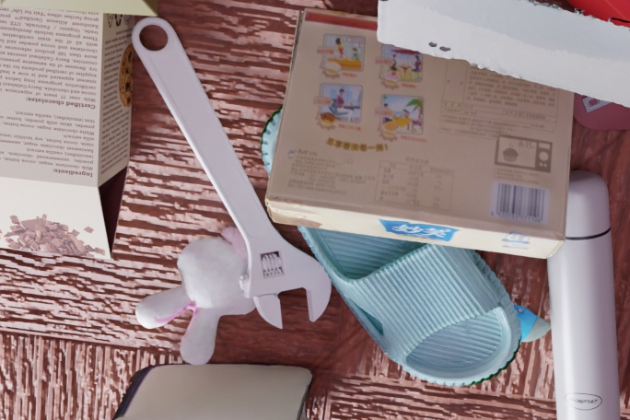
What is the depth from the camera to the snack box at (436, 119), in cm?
61.7
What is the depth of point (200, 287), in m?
0.669
